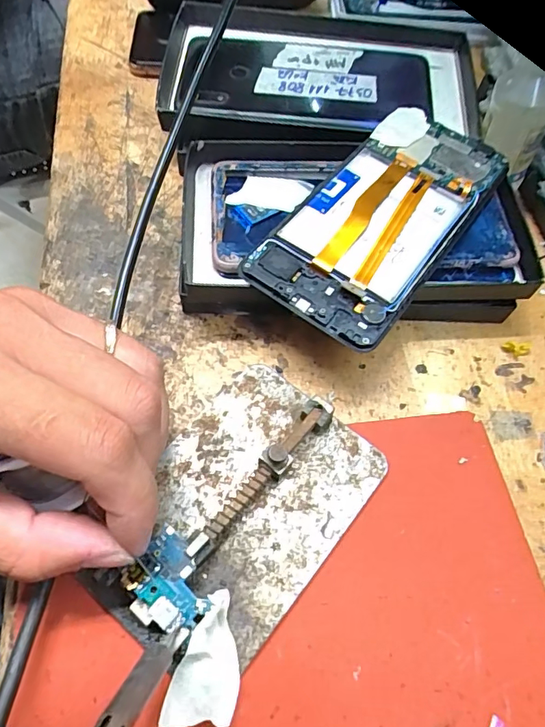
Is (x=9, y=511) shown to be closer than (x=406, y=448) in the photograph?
Yes

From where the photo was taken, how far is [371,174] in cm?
25.1

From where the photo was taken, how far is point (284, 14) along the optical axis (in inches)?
12.77

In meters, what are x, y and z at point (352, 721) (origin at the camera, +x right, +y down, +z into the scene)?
(0.028, 0.126, 0.173)

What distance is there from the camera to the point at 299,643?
183 mm

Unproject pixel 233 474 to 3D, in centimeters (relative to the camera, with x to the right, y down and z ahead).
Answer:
(-1.7, 4.7, 20.9)

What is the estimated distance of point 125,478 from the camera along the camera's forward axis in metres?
0.144

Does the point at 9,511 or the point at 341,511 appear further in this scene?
the point at 341,511

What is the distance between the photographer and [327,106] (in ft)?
0.943

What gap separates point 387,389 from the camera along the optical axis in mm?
242

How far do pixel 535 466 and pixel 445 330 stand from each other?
0.258 ft

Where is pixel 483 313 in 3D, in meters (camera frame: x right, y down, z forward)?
(0.110, -0.026, 0.255)

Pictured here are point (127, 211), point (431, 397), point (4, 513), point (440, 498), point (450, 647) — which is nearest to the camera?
point (4, 513)

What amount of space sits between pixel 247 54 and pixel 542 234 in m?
0.209

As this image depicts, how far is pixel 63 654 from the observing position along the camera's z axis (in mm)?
177

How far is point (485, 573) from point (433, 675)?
0.044 metres

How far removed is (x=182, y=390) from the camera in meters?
0.237

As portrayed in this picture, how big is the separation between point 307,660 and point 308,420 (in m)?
0.091

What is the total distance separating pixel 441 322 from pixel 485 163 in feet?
0.282

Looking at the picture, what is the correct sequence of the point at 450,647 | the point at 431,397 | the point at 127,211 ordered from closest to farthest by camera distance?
the point at 450,647
the point at 431,397
the point at 127,211

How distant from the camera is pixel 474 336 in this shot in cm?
25.9

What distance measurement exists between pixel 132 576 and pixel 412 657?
0.355 feet

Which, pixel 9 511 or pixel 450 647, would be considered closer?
pixel 9 511
